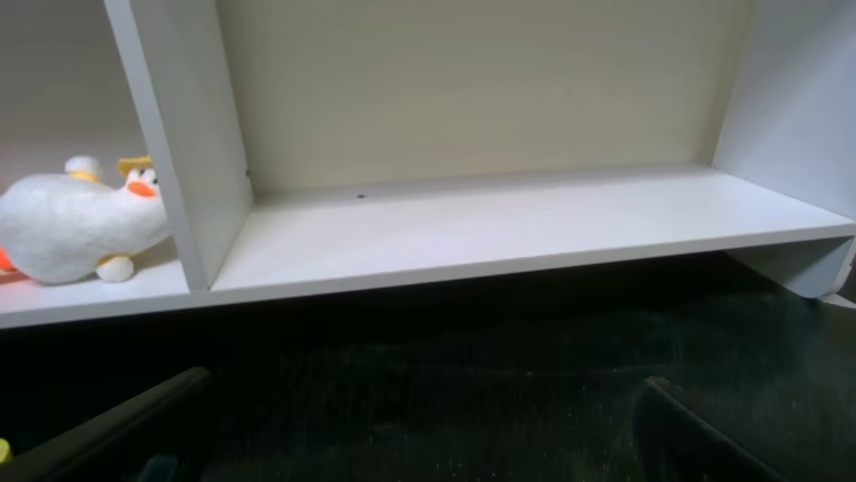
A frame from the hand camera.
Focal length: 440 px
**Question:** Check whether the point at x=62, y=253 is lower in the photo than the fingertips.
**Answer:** No.

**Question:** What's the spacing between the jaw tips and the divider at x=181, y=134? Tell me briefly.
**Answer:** approx 10.0 inches

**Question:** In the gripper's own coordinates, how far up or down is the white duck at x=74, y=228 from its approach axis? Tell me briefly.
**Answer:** Shift 2.0 inches down.

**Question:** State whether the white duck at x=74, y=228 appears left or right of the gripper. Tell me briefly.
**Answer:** For the white duck at x=74, y=228, it's left.

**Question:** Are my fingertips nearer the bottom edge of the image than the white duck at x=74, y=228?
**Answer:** Yes.

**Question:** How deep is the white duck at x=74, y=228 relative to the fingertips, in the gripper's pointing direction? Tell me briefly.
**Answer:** 7.0 inches ahead.

